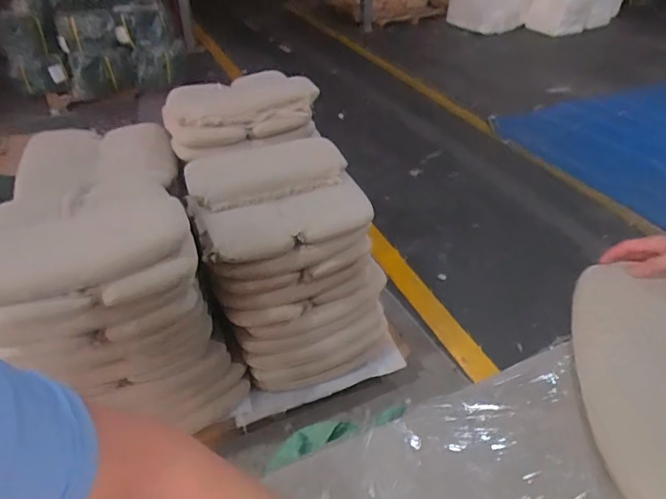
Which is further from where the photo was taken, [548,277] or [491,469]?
[548,277]

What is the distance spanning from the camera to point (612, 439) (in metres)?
0.633

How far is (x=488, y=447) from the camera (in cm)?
65.5

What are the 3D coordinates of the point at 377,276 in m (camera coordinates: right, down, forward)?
(0.135, 0.082, 1.516)

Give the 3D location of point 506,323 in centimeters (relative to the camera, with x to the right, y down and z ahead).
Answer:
(72.3, 31.1, 203.8)

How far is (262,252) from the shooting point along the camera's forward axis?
1285 millimetres

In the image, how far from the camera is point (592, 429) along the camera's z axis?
0.654 m

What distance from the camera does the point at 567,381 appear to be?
0.719 meters

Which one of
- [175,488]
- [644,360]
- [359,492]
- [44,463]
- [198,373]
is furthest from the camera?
[198,373]

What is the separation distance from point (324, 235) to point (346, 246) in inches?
2.83

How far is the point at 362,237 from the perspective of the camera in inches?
53.16

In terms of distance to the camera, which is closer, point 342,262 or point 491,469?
point 491,469

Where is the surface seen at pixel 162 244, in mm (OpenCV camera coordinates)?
(-360, -10, 1078)

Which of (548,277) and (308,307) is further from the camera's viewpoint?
(548,277)

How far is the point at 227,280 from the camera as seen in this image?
128.0 centimetres

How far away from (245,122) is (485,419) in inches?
46.86

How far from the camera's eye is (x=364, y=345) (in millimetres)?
1594

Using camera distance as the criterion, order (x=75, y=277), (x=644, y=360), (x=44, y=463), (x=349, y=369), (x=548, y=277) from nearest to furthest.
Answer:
(x=44, y=463), (x=644, y=360), (x=75, y=277), (x=349, y=369), (x=548, y=277)

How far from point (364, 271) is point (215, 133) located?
640 mm

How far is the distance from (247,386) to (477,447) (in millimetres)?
951

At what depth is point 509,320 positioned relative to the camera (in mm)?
2039

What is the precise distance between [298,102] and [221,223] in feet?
1.495

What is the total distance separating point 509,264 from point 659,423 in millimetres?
1601
